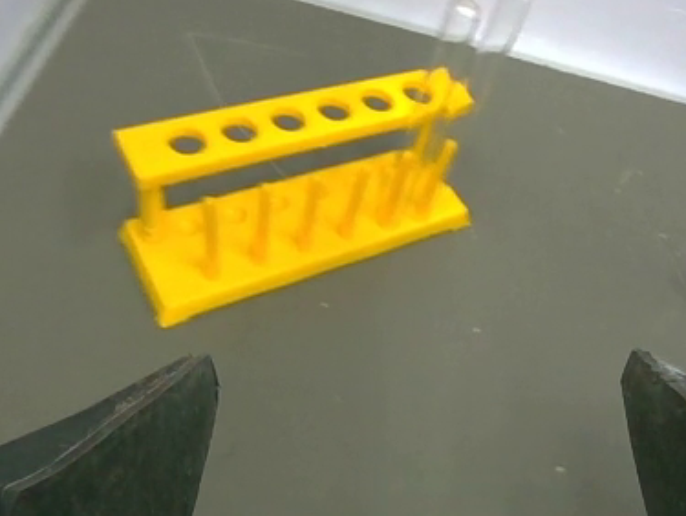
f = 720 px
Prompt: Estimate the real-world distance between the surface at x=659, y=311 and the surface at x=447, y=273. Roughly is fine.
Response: about 7 inches

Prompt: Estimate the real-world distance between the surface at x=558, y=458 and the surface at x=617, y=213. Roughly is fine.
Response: about 9 inches

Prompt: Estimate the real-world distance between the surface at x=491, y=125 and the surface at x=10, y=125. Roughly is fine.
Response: about 15 inches

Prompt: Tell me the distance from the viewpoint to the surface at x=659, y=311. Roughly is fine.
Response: about 20 inches

